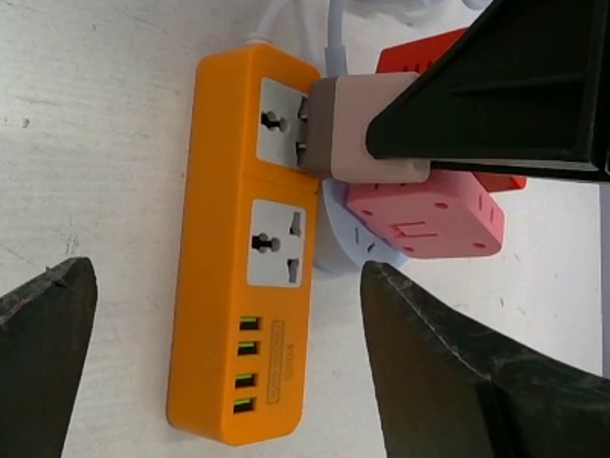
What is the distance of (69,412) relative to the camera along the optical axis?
12.8 cm

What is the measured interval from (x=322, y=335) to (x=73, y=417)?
0.142 metres

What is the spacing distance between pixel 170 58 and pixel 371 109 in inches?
3.33

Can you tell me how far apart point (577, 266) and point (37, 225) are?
57.4 centimetres

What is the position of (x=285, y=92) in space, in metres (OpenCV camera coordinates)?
(-0.008, -0.057, 0.248)

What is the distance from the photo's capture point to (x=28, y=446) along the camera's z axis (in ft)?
0.341

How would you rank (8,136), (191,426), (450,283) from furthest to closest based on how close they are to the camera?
1. (450,283)
2. (191,426)
3. (8,136)

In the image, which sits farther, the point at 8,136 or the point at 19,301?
the point at 8,136

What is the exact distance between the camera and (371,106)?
23.0 cm

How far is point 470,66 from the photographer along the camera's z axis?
0.201m

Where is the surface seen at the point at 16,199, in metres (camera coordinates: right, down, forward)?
(-0.097, -0.010, 0.192)

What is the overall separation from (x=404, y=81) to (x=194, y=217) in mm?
97

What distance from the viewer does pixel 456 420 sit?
0.085m

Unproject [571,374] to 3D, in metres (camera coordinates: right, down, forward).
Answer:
(0.035, 0.019, 0.083)

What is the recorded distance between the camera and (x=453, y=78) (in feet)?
0.672

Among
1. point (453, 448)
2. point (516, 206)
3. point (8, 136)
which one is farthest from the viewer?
point (516, 206)

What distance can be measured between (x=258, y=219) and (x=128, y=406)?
0.088 m

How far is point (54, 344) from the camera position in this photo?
0.117 meters

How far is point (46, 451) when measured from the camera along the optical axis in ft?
0.372

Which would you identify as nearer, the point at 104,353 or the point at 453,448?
the point at 453,448

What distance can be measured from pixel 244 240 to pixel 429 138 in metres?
0.078

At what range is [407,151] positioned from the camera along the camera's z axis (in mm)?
215

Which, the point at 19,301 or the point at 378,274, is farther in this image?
the point at 378,274
